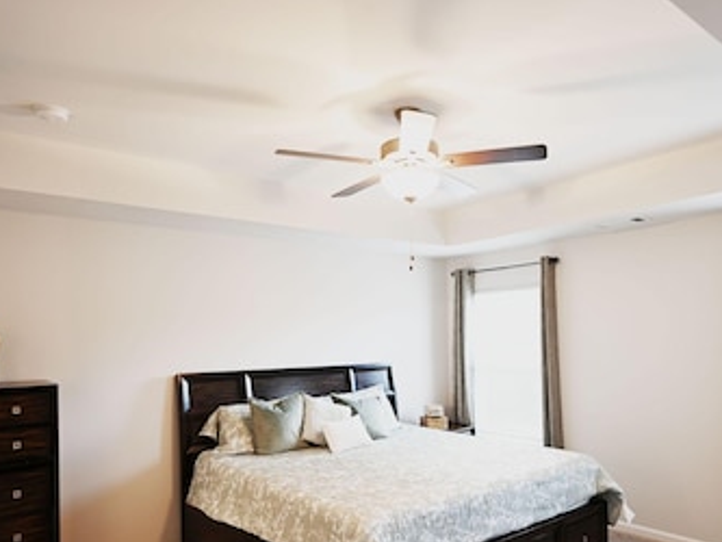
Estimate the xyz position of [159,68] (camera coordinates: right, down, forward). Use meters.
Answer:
(-0.84, -0.84, 2.49)

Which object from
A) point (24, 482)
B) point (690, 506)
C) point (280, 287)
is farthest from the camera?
point (280, 287)

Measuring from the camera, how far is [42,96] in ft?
9.06

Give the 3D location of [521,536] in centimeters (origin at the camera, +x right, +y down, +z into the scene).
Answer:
(89, 147, 288)

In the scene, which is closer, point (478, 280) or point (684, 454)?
point (684, 454)

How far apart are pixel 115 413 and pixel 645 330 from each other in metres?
3.87

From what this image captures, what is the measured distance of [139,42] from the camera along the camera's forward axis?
2281 millimetres

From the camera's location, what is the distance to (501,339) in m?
5.25

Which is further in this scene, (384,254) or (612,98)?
(384,254)

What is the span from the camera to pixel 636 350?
4101mm

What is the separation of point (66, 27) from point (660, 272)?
387 cm

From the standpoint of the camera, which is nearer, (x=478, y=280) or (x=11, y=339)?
(x=11, y=339)

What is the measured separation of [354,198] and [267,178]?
0.81 metres

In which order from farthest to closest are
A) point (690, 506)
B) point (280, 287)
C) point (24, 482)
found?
point (280, 287)
point (690, 506)
point (24, 482)

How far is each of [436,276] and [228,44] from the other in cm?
389

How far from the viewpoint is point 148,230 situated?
413 cm

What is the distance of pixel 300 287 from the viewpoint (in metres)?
4.81

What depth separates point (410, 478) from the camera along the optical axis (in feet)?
10.0

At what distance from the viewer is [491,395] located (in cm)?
528

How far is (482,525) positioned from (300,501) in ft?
3.10

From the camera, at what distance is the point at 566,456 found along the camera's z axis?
11.0ft

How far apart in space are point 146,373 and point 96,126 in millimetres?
1725

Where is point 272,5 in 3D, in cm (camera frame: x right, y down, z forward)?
(-29, -90, 202)
